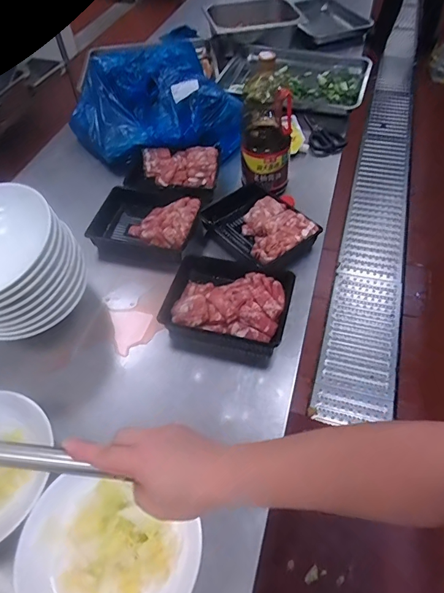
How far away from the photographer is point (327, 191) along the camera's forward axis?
3.409ft

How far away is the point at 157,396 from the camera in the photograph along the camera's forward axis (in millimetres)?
667

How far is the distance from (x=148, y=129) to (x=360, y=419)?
45.22 inches

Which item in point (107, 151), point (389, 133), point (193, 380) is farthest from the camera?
point (389, 133)

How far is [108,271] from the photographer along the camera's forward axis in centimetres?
83.3

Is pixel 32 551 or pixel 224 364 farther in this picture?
pixel 224 364

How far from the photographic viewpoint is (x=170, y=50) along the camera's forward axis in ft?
3.32

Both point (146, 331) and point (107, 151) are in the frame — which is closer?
point (146, 331)

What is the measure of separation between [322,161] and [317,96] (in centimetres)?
30.3

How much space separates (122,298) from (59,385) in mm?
200

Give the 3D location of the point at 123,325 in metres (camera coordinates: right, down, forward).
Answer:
(-0.184, 0.054, 0.764)

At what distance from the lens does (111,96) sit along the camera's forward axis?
1.02 metres

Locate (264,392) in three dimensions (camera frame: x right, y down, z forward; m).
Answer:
(0.069, 0.157, 0.670)

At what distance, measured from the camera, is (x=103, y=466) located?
378 mm

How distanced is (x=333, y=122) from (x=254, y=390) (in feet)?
2.54

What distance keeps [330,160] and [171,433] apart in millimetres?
855

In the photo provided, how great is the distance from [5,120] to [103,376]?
1.92 m

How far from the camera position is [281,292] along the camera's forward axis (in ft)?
2.45

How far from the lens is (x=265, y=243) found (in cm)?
82.7

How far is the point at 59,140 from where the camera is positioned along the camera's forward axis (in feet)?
3.79

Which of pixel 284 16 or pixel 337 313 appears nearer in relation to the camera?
pixel 284 16

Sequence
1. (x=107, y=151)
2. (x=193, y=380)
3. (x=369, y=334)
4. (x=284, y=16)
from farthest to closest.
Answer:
(x=369, y=334)
(x=284, y=16)
(x=107, y=151)
(x=193, y=380)

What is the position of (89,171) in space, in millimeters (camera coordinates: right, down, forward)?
(-336, -318, 1041)
